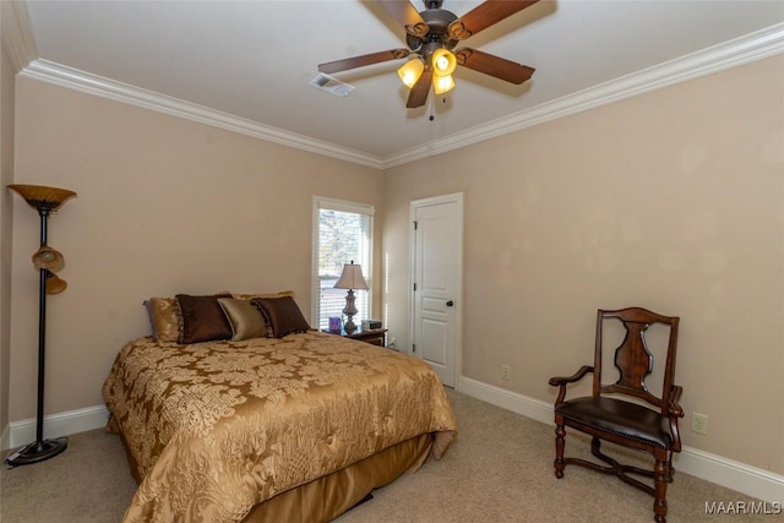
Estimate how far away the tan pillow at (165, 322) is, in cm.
299.6
